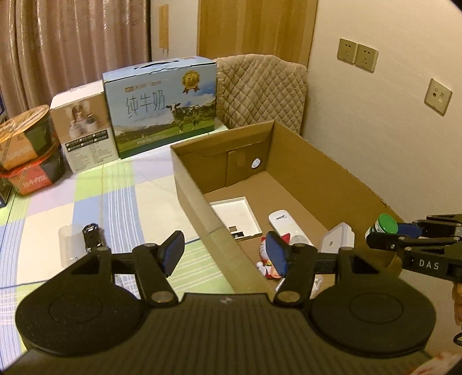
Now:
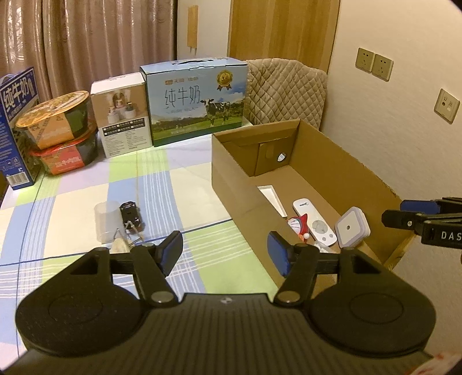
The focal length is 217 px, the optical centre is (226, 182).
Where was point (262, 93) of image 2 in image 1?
[237, 92]
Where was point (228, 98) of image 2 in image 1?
[196, 101]
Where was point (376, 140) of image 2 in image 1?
[363, 136]
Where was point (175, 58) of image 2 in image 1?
[146, 61]
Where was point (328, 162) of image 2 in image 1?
[307, 168]
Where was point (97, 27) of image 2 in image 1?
[70, 33]
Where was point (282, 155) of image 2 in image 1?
[257, 161]
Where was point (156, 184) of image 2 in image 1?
[121, 202]
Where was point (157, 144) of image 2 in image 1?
[123, 156]
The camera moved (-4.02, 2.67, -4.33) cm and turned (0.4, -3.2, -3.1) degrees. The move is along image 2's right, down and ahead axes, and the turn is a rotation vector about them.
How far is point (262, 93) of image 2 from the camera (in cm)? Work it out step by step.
Same point in image 1: (237, 92)
Lens distortion: too large to triangulate
Depth by eye ≈ 70.5 cm
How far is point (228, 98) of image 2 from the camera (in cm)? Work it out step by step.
Same point in image 1: (196, 101)
Lens distortion: too large to triangulate
Depth by eye ≈ 56.3 cm
